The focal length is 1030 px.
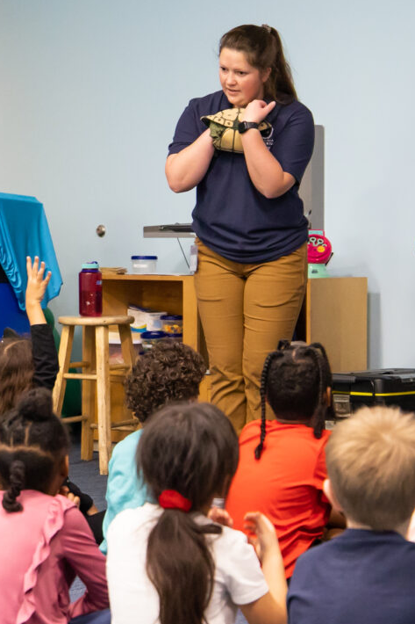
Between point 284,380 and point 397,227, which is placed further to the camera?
point 397,227

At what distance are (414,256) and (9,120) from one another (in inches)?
95.3

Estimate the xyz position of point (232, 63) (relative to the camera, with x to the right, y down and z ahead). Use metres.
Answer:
(0.07, -0.63, 2.64)

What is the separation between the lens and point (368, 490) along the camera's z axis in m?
1.26

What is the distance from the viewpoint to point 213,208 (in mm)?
2739

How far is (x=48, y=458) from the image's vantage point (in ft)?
5.52

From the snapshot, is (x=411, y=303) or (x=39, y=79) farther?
(x=39, y=79)

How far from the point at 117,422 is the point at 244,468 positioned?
210 cm

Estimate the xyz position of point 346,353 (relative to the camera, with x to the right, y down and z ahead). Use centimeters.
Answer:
(52, 16, 386)

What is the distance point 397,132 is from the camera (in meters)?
3.87

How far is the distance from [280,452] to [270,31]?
1.21 metres

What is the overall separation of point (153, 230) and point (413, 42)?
1209 millimetres

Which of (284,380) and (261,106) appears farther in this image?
(261,106)

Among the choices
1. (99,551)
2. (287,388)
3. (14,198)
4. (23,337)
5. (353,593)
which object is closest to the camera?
(353,593)

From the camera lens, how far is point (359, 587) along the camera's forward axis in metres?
1.24

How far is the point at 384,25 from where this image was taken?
389 centimetres

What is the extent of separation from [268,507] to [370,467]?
754 millimetres

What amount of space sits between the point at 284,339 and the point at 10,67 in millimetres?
3255

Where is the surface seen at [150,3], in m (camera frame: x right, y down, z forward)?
(-0.25, -1.38, 4.66)

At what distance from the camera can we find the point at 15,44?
17.2 feet

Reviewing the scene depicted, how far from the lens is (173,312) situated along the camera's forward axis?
434cm

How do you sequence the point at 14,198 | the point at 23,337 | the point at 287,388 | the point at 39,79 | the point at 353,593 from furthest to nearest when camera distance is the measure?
the point at 39,79 > the point at 14,198 > the point at 23,337 > the point at 287,388 > the point at 353,593

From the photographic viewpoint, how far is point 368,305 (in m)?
3.96
